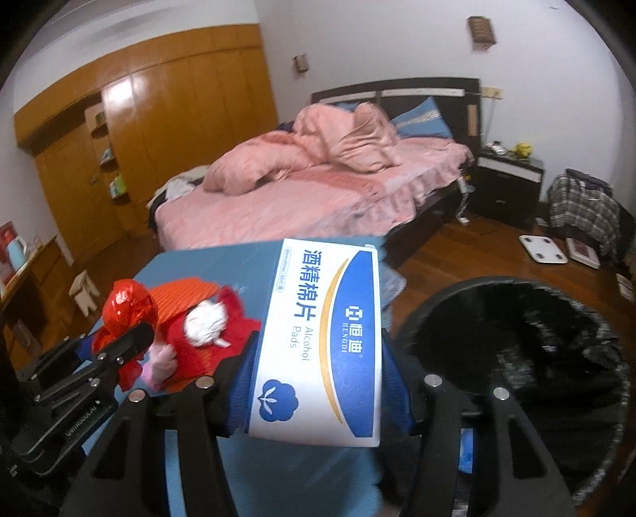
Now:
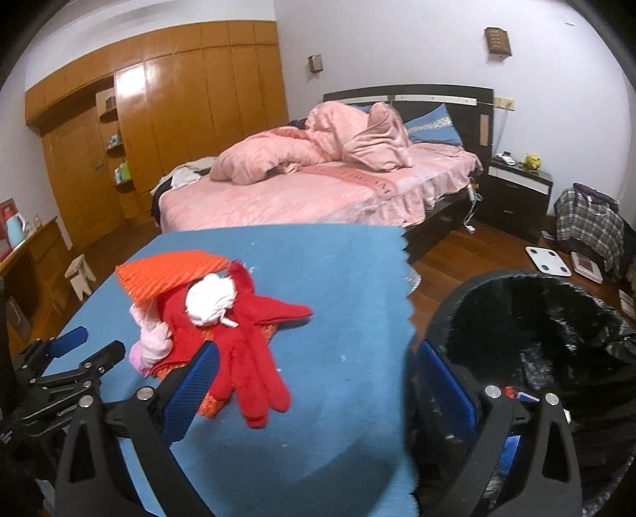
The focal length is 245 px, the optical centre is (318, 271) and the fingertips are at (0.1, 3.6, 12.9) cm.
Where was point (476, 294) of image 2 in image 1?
[445, 305]
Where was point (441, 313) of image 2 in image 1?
[406, 327]
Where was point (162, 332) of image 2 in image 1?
[168, 353]
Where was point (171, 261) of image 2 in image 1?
[170, 291]
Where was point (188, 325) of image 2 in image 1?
[188, 346]
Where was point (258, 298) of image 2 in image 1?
[246, 320]
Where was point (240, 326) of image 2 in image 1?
[232, 345]
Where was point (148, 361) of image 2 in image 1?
[157, 379]
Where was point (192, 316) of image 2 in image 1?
[191, 339]
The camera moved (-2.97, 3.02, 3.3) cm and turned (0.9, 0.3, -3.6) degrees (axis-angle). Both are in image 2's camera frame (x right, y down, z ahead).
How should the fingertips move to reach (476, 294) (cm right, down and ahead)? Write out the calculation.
Same point in image 1: (445, 305)
Lens distortion: too large to triangulate
Depth ≈ 24.1 cm
Right of the camera ≈ 18.3 cm
Down from the camera ≈ 2.7 cm
From the fingertips = (right, down, depth) - fingertips = (18.3, 2.7, 24.1) - (0.1, 3.6, 12.9) = (18.2, -0.9, 11.2) cm
Is that point where the fingertips would close? no
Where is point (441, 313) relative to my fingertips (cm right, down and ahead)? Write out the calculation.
Same point in image 1: (406, 327)
Lens distortion: too large to triangulate
Depth ≈ 21.7 cm
Right of the camera ≈ 12.2 cm
Down from the camera ≈ 4.2 cm
From the fingertips = (right, down, depth) - fingertips = (12.2, 4.2, 21.7) - (0.1, 3.6, 12.9) = (12.1, 0.6, 8.8) cm
Is that point where the fingertips would close? no
